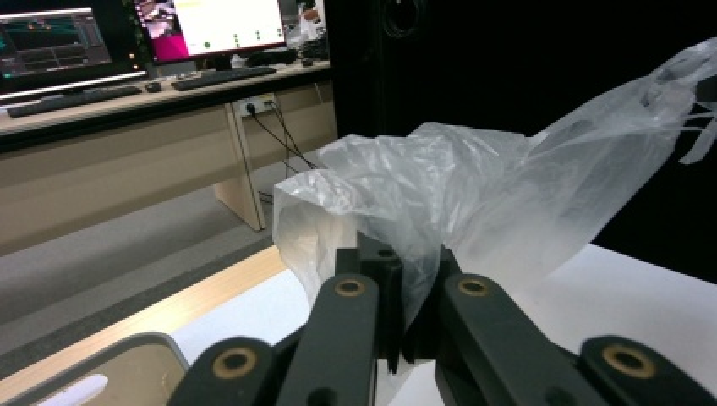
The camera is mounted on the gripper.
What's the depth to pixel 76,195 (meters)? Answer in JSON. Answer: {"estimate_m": 1.362}
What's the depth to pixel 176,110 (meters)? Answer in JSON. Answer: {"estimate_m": 1.105}
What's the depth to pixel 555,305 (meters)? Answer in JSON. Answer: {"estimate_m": 0.419}
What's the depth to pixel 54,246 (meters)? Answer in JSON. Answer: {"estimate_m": 1.993}
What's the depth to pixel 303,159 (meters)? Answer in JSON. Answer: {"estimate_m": 1.929}
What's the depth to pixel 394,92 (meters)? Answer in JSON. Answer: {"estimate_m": 1.487}
